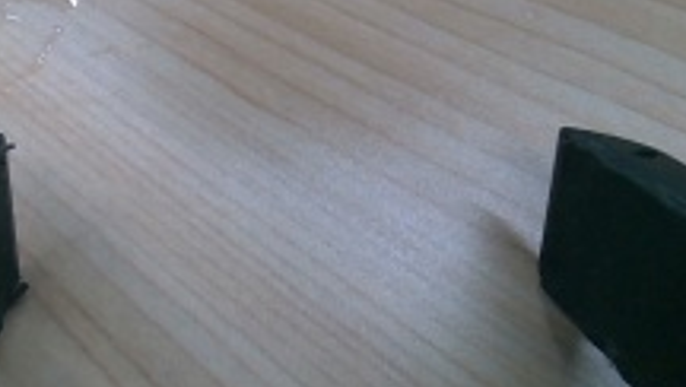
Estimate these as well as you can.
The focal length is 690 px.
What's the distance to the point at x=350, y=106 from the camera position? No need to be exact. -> 12 centimeters
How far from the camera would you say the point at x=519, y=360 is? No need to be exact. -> 11 centimeters
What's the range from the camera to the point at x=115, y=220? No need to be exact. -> 10 centimeters
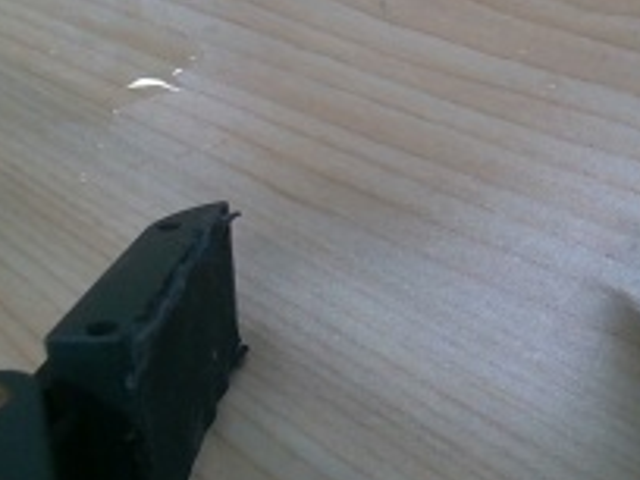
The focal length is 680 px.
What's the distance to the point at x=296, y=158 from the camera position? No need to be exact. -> 12 centimeters
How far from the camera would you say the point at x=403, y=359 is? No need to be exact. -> 11 centimeters
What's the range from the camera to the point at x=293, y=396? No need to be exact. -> 10 centimeters
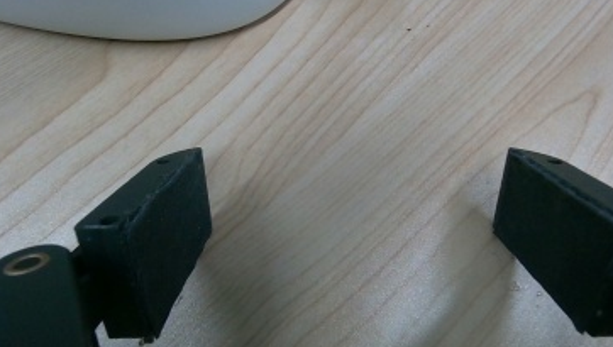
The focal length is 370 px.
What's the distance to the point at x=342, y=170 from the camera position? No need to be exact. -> 11 centimeters
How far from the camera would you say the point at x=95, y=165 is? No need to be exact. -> 11 centimeters
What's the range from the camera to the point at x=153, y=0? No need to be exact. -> 12 centimeters
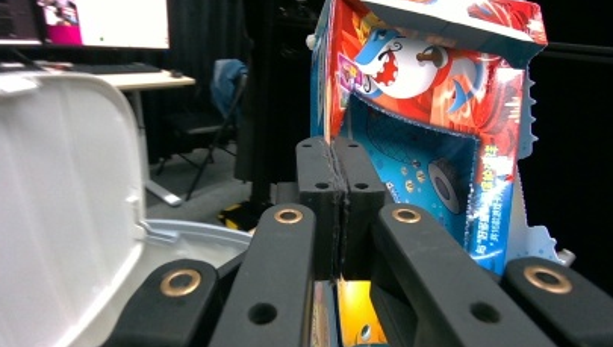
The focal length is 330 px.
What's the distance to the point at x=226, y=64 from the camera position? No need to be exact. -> 207 centimeters
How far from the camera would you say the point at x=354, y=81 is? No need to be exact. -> 14 centimeters
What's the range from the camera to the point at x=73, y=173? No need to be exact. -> 19 centimeters
